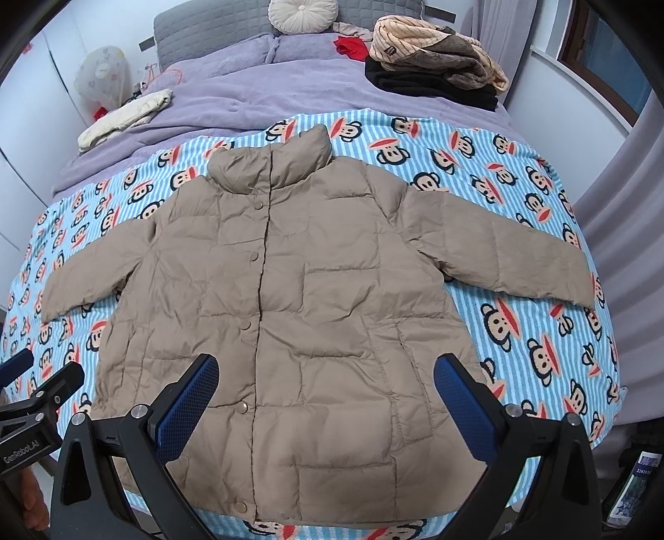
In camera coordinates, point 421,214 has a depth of 34.9 cm.
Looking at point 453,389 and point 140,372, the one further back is point 140,372.
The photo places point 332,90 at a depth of 57.2 cm.
